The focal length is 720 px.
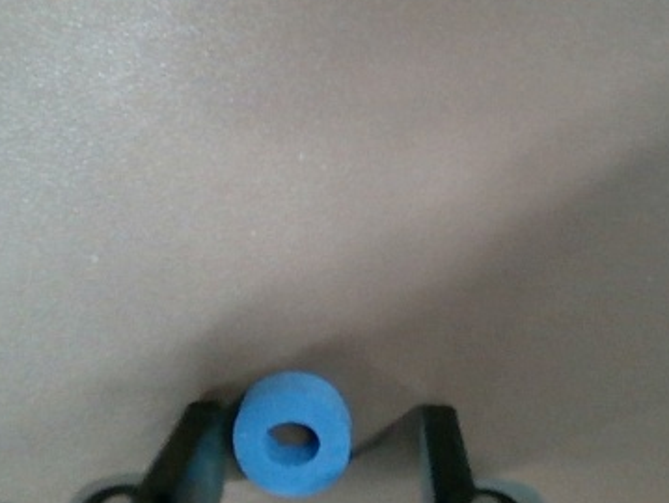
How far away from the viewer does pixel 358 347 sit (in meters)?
0.154

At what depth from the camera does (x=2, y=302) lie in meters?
0.157

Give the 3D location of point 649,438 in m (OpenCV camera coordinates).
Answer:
(0.068, 0.040, 0.156)

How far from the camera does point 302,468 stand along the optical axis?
0.153m

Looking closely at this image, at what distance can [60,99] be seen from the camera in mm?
143

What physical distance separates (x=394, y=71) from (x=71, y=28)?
2.47 inches

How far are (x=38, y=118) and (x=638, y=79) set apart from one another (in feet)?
0.386

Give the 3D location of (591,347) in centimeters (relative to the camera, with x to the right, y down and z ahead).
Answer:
(5.4, 2.0, 15.0)

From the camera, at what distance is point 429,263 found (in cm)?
14.7

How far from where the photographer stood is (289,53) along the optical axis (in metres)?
0.136

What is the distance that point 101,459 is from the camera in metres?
0.167

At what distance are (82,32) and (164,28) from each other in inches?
0.63

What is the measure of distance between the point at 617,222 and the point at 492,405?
0.154 feet

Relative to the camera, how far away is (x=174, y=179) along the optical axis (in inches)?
5.74

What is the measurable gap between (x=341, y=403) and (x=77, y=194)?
0.069 meters

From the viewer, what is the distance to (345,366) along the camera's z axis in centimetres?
15.6

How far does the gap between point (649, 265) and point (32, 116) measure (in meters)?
0.127

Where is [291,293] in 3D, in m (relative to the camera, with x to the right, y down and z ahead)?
(-0.009, 0.008, 0.151)
